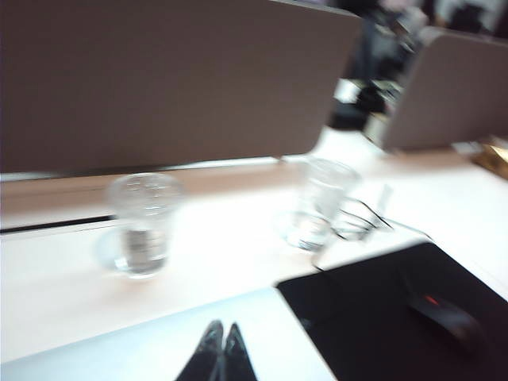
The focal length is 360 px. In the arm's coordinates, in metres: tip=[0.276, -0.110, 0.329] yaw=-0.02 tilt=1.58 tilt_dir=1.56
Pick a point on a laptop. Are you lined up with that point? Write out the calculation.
Laptop: at (158, 341)
Going straight down, the gripper lands: below the picture
Offset right in the picture ≈ -0.069 m
Offset up in the picture ≈ 0.212 m
Picture right, in the arm's axes = (cos(yaw), sin(yaw)) = (cos(-0.02), sin(-0.02)) = (1.000, -0.020)
Picture up, in the arm's axes = (-sin(yaw), cos(yaw)) = (0.020, 1.000)
Move = offset right × picture right + offset up × picture up = -0.069 × (1.000, -0.020) + 0.212 × (0.020, 1.000) = (-0.065, 0.213) m
New position = tip + move = (0.276, -0.110) + (-0.065, 0.213) = (0.211, 0.103) m
Length of the move = √((-0.065)² + 0.213²) = 0.223 m
Lined up (within 0.02 m)? 0.223 ≥ 0.02, so no
